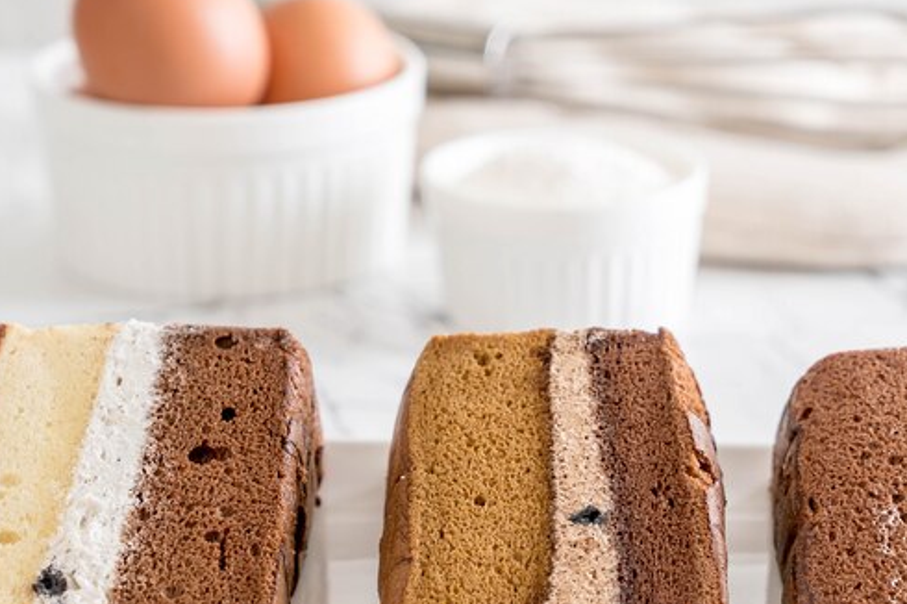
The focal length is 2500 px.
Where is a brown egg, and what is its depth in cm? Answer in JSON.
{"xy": [324, 47], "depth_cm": 67.4}
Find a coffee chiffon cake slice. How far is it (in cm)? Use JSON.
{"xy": [556, 493], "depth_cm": 49.2}
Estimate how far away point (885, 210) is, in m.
0.716
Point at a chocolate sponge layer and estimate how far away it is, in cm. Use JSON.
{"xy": [223, 490], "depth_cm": 48.7}
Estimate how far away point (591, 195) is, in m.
0.653
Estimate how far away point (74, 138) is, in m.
0.663
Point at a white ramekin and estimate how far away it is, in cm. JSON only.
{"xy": [228, 184], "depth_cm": 66.9}
